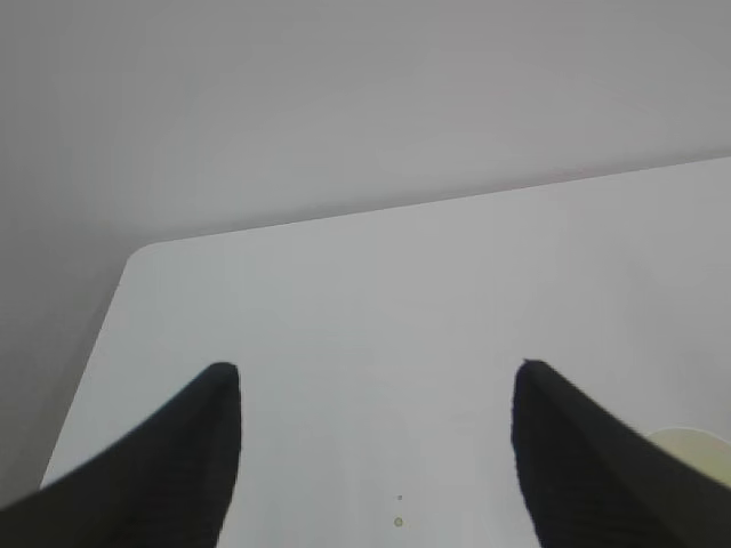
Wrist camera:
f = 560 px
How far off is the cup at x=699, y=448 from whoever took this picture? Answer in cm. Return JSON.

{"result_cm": 33.6}

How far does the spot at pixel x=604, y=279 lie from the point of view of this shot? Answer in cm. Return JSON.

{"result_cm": 55.1}

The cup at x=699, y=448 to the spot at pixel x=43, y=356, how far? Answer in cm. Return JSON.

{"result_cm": 77.1}

